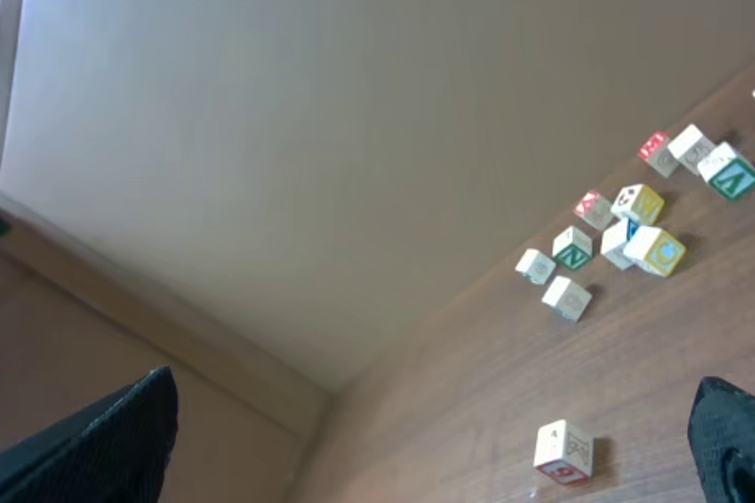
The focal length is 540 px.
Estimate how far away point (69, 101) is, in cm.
82.2
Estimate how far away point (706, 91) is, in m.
0.57
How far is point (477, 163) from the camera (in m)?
0.70
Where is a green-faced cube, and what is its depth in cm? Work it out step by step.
Position in the image: (729, 173)
Opposite edges: (709, 154), (746, 191)
Size in the image = √((746 − 709)² + (191 − 154)²) = 52 px
Real size ≈ 4.0 cm
Depth = focal length × real size ÷ size in the image = 540 × 4.0 ÷ 52 = 41.5 cm
